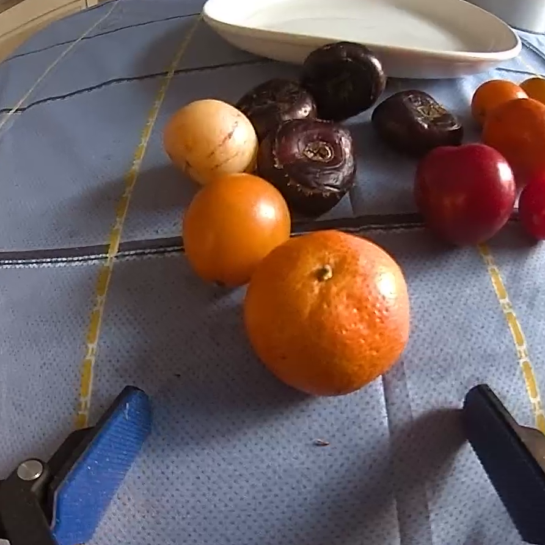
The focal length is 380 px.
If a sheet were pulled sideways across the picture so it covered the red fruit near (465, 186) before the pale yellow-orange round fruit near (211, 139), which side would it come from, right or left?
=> right
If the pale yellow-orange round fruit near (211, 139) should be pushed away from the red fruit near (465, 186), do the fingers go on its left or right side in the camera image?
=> right
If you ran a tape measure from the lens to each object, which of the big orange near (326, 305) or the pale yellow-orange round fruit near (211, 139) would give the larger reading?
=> the pale yellow-orange round fruit
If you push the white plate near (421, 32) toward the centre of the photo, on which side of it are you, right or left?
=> right
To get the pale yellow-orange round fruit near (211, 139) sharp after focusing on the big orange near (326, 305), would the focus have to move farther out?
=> yes
